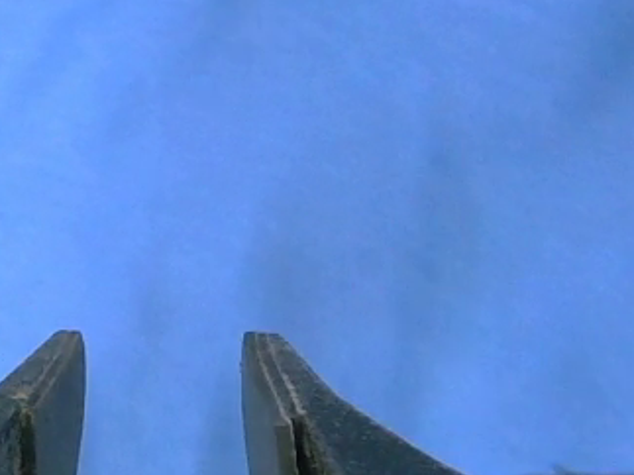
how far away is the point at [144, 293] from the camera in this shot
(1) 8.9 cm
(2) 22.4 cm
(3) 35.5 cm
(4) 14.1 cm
2
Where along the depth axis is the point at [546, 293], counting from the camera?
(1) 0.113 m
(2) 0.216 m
2
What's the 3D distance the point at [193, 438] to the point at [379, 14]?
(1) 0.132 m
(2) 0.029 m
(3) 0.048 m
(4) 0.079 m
1
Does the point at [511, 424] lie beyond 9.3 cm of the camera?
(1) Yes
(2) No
1
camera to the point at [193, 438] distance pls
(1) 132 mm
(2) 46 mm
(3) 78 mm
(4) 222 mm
4
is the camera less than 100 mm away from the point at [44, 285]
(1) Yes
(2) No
2
